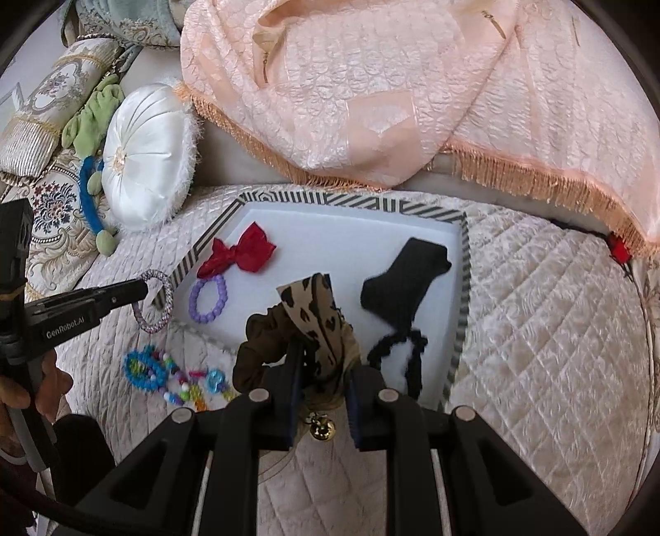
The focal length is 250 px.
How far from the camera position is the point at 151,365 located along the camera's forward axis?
0.24m

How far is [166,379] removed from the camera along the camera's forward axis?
0.774ft

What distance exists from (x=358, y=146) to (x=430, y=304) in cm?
22.2

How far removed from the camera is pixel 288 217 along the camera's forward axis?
363 mm

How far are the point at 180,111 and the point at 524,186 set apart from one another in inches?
24.09

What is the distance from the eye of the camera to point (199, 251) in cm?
32.6

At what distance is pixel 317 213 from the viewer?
351 mm

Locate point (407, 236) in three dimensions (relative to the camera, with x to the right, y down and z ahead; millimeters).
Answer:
(108, -56, 291)

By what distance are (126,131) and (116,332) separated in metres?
0.44

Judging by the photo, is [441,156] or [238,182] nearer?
[441,156]

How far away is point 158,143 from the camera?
368 mm

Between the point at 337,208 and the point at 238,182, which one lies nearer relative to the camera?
the point at 337,208

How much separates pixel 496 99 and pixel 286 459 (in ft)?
1.44

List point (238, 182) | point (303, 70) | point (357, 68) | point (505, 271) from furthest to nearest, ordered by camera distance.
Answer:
point (238, 182)
point (303, 70)
point (357, 68)
point (505, 271)

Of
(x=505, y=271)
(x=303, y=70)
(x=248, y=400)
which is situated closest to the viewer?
(x=248, y=400)

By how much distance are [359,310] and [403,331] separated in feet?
0.17

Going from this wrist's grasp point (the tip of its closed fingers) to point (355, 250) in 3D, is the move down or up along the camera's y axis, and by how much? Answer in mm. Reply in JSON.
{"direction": "up", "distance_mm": 73}

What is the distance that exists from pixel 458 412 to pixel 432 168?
333mm

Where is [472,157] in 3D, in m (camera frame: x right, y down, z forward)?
(0.203, -0.164, 0.258)

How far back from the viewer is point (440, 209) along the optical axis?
0.26 meters

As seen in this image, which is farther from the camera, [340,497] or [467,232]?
[467,232]

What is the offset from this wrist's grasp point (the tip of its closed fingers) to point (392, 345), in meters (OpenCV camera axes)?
(0.063, 0.018, 0.078)

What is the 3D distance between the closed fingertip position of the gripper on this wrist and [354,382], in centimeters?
4.4

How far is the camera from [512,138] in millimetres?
207

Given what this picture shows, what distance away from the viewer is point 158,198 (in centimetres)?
42.2

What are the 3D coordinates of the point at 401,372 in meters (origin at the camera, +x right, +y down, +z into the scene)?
(0.070, 0.076, 0.196)

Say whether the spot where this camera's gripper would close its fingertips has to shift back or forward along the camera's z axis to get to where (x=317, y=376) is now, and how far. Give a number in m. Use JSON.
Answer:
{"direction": "back", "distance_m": 0.024}
